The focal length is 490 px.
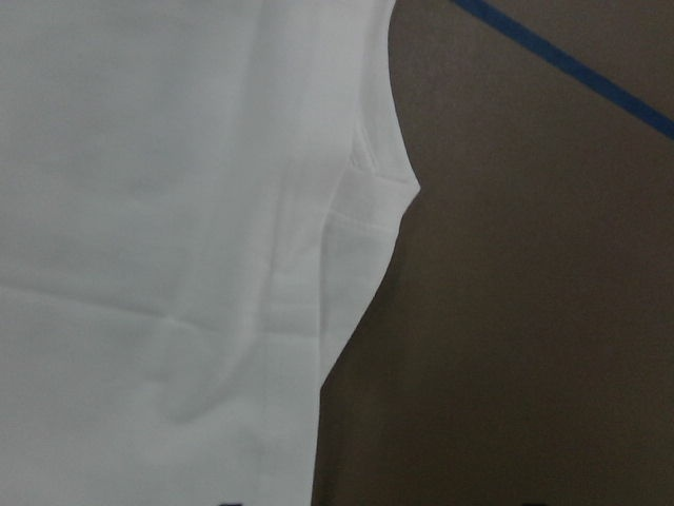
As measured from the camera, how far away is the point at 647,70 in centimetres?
27.0

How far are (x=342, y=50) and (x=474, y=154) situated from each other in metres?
0.078

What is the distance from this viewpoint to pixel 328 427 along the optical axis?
0.202 meters

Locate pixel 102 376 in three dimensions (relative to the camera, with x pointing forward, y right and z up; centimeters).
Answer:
(18.0, -8.7, -4.6)

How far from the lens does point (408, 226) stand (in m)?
0.221

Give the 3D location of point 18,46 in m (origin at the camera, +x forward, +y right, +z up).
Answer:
(0.180, -0.119, 0.076)

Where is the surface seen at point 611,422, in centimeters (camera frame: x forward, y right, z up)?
(24.2, 13.6, -8.5)

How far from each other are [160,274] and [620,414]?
0.755 ft

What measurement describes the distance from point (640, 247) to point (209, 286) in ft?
0.727

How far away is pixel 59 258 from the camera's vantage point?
179 mm

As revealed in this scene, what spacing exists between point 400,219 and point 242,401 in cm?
10.2

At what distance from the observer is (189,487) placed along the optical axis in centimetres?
18.4

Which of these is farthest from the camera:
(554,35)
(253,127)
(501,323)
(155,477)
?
(554,35)

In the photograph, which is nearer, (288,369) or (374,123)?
(288,369)

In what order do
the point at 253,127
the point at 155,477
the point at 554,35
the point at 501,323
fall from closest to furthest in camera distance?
1. the point at 155,477
2. the point at 253,127
3. the point at 501,323
4. the point at 554,35

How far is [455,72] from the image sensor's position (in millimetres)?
234

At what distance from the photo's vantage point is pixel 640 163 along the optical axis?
0.262 m

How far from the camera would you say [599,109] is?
0.258 meters

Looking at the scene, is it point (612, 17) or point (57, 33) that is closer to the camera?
point (57, 33)

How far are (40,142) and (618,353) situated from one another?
0.277m

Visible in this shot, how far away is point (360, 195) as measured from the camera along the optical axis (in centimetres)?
21.4

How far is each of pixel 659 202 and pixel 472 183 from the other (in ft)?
0.380
